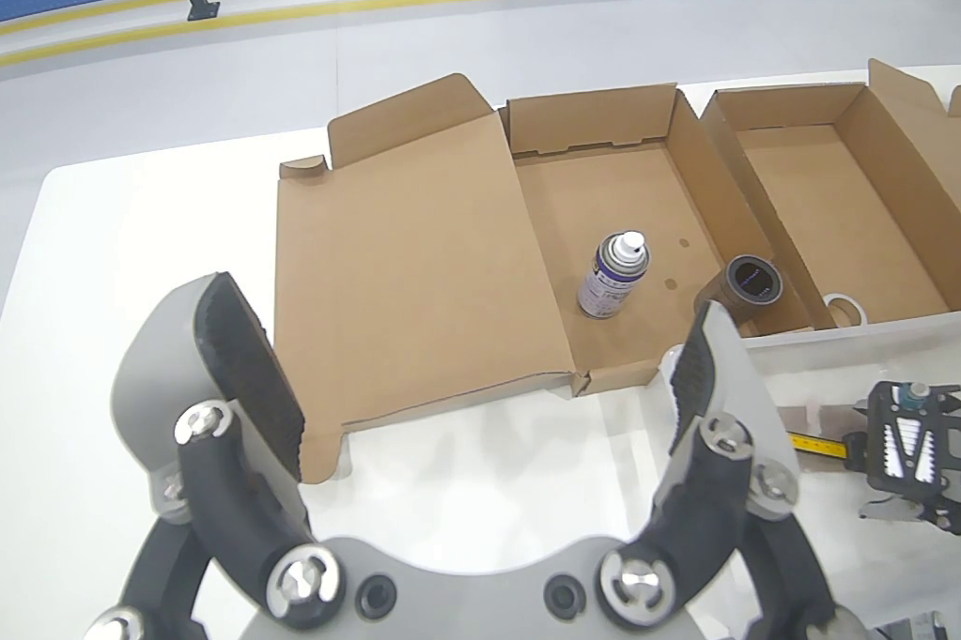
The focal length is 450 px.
<question>A vertical line starts at the photo's centre and slides sideways. To cross the black roll before reaching a side edge, which way should it slide, right or left?</question>
<answer>Right.</answer>
<question>To drag the black roll away from the centre of the photo, which way should it be pulled, left or right?</question>
<answer>Right.</answer>
